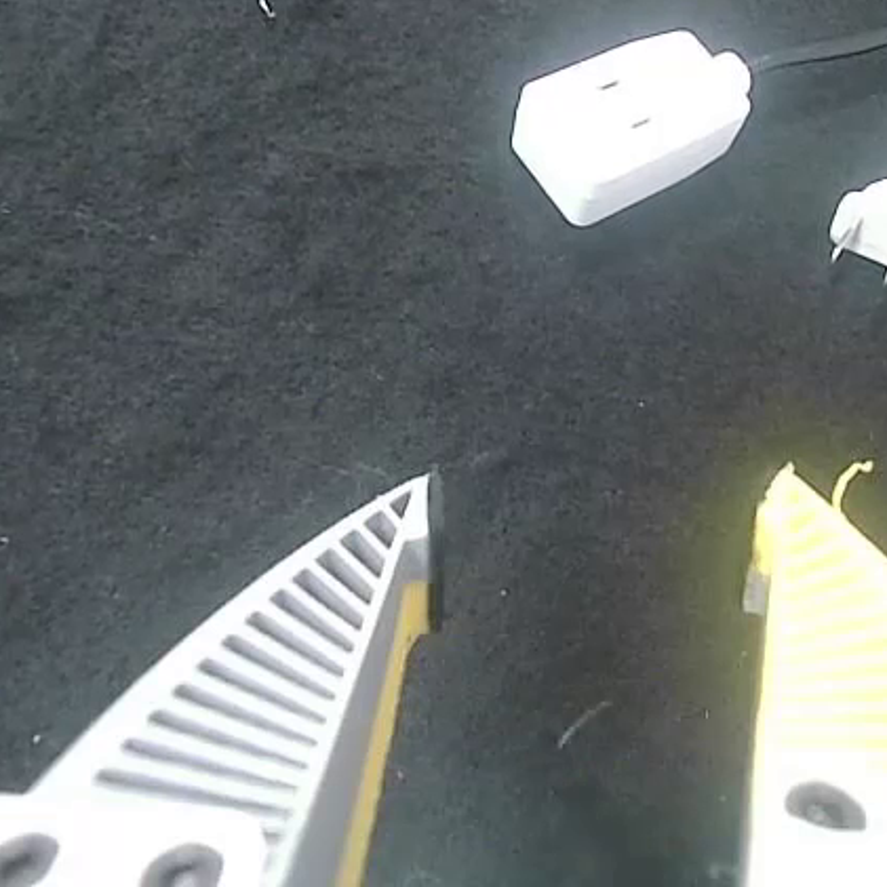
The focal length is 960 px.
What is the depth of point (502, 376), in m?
0.198
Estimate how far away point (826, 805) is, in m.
0.079
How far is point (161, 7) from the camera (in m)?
0.226
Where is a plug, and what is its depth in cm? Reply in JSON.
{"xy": [616, 127], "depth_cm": 20.7}
